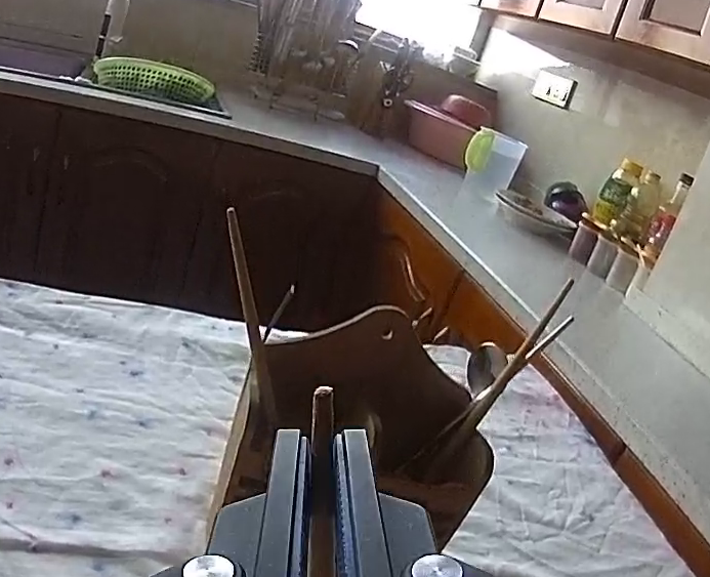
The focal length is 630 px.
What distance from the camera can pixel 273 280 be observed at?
1.480 metres

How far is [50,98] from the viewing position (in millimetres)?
1132

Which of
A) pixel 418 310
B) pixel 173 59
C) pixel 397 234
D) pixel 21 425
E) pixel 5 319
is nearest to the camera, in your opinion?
pixel 21 425

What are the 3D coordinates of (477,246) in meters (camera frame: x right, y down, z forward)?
(0.214, -0.073, 1.083)

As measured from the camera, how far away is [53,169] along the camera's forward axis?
1.204 metres

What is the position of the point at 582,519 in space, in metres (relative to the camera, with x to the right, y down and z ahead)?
(0.221, 0.221, 0.553)

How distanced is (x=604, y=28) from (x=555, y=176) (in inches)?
21.93

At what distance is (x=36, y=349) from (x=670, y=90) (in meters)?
1.432

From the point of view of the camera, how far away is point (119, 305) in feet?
1.968

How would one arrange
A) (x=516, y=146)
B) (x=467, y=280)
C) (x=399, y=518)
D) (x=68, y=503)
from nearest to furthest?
(x=399, y=518) < (x=68, y=503) < (x=467, y=280) < (x=516, y=146)

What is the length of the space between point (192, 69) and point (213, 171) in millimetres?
529

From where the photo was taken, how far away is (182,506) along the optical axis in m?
0.410

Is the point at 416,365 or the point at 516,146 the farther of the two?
the point at 516,146

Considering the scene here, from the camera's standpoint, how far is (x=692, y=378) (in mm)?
872

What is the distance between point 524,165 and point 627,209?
536mm

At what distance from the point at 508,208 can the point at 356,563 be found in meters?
1.347

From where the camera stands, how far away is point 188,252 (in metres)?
1.386

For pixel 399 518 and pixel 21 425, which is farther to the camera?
pixel 21 425

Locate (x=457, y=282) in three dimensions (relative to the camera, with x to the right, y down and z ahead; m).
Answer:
(0.175, -0.010, 1.070)

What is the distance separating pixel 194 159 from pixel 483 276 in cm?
67.0

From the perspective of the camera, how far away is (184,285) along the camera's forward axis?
1.419m

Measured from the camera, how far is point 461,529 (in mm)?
490
